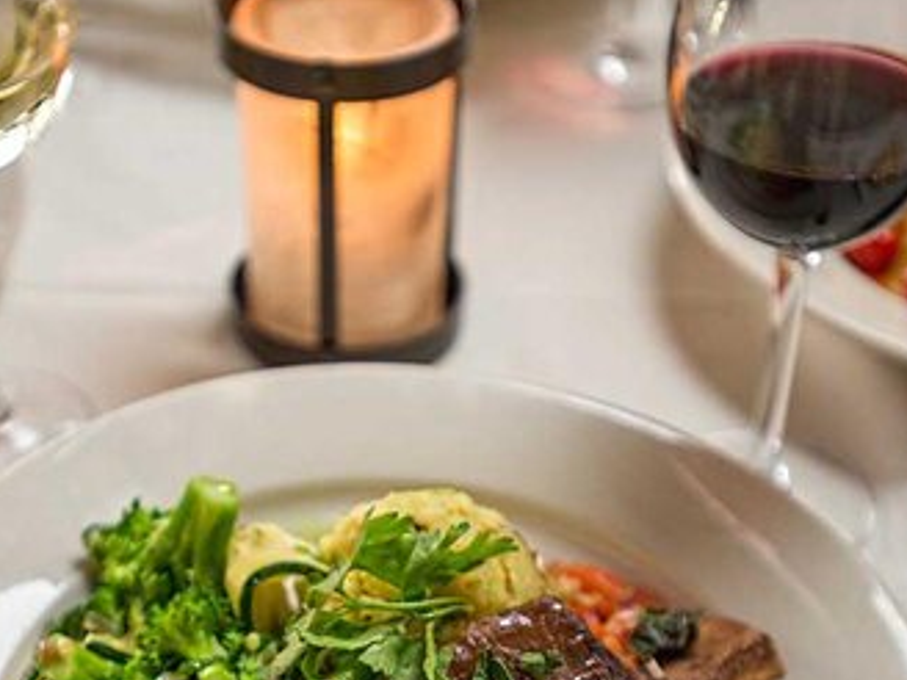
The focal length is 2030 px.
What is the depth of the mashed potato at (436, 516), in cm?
62.2
